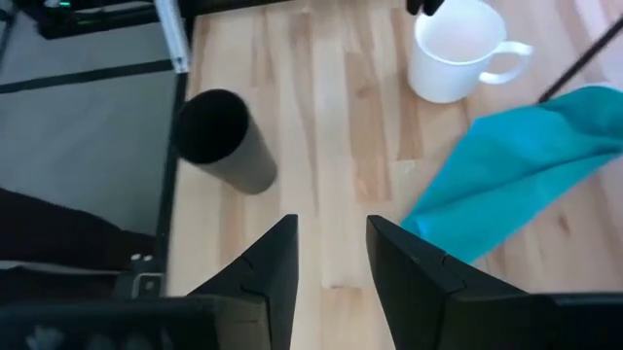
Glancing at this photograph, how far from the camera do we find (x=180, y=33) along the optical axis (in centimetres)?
46.4

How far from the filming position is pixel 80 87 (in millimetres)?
1655

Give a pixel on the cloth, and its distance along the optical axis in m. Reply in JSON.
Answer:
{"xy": [522, 166], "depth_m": 0.342}

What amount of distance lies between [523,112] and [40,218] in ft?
3.420

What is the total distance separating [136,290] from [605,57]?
1.989 feet

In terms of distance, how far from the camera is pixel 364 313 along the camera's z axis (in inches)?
13.23

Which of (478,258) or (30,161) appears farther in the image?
(30,161)

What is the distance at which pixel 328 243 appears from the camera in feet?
1.198

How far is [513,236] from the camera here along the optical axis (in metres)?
0.337

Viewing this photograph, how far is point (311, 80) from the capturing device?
17.31 inches

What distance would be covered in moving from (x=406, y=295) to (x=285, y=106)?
37.9 cm

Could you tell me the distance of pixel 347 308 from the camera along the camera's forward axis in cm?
34.0

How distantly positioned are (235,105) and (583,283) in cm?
38.6

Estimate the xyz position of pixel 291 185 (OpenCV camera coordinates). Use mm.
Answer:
(-23, 13, 394)

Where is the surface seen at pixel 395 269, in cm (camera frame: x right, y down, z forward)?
(2.3, 2.5, 8.4)

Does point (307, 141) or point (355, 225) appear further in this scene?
point (307, 141)

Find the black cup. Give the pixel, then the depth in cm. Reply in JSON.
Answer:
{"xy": [223, 139], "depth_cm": 34.8}

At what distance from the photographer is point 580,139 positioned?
34.2 cm

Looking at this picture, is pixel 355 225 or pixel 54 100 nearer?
pixel 355 225
